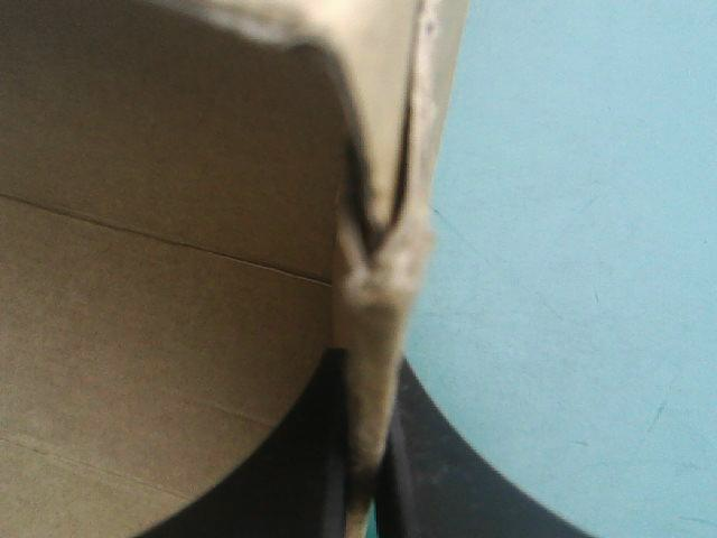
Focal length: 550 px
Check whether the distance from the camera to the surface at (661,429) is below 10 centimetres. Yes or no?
no
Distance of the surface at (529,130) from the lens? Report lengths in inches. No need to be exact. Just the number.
11
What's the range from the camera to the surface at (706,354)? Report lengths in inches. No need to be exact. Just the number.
10
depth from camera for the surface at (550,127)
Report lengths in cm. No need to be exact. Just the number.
27
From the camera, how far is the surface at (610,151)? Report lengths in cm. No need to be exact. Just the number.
27
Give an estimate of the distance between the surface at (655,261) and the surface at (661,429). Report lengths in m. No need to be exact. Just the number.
0.07
